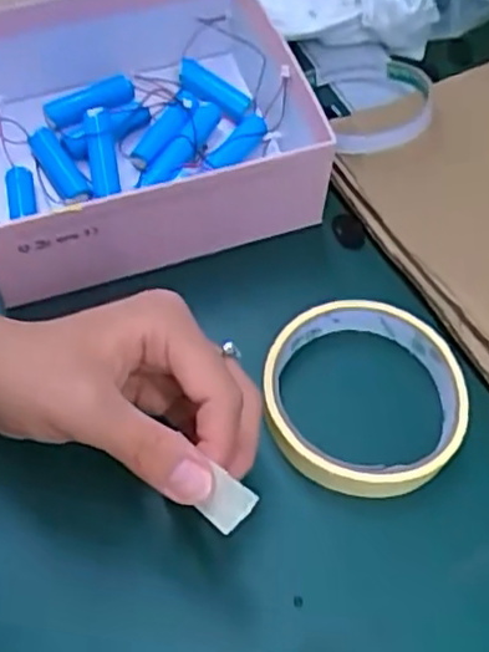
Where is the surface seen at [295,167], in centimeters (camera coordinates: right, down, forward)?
(2.3, -7.1, 36.4)

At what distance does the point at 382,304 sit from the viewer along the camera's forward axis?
36.7cm

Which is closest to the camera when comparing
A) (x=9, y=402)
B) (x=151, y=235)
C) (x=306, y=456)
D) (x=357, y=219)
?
(x=9, y=402)

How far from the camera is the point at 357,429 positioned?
392 mm

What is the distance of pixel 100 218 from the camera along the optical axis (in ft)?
1.139

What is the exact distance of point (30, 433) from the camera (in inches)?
11.05

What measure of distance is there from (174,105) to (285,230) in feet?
0.312

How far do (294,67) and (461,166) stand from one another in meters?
0.107

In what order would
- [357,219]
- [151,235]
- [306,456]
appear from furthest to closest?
[357,219] > [151,235] > [306,456]

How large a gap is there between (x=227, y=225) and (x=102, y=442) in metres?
0.148

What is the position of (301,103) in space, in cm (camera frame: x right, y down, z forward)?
(2.9, -11.1, 40.8)

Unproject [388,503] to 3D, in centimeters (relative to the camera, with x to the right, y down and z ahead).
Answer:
(6.1, 7.5, 33.4)

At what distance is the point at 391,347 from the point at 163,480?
14.9 centimetres

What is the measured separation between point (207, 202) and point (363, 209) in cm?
8.7

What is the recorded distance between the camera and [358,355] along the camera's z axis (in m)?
0.382

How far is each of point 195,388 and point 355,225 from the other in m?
0.169

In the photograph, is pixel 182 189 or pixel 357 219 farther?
pixel 357 219

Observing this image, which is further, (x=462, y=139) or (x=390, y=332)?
(x=462, y=139)

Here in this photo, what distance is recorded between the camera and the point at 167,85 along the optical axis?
450 mm

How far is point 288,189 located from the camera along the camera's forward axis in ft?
1.231

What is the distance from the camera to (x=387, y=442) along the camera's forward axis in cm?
38.8

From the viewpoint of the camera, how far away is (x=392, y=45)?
0.485 meters
